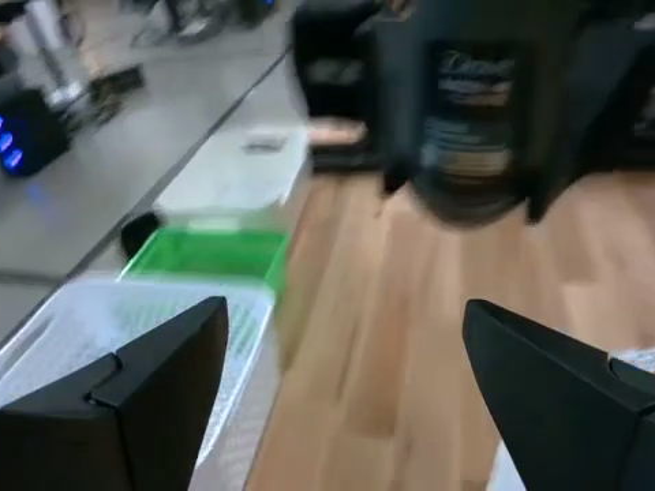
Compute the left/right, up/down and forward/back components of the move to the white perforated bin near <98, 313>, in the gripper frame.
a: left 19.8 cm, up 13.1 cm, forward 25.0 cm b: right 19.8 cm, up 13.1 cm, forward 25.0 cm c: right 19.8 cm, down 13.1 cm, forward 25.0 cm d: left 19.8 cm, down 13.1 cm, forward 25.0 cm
d
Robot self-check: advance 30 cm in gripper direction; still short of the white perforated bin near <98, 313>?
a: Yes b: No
b
